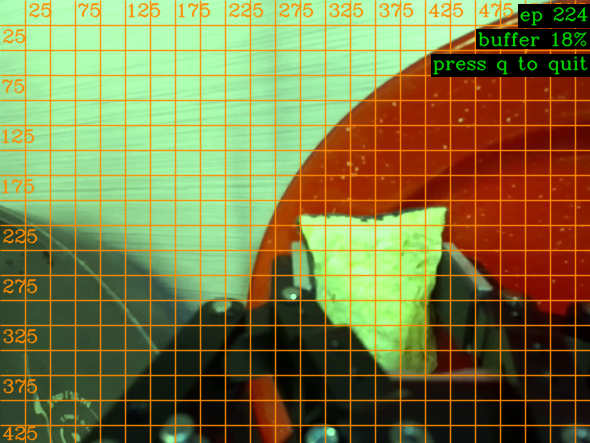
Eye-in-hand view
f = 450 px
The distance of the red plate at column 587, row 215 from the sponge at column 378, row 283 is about 7 centimeters.
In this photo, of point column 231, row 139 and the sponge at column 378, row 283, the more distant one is point column 231, row 139.
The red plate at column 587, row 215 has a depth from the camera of 15 centimeters.
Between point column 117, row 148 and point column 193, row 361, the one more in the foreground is point column 193, row 361.
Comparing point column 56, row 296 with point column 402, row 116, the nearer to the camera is point column 402, row 116.
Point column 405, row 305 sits 15 centimeters from the camera.
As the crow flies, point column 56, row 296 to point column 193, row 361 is 22 centimeters.
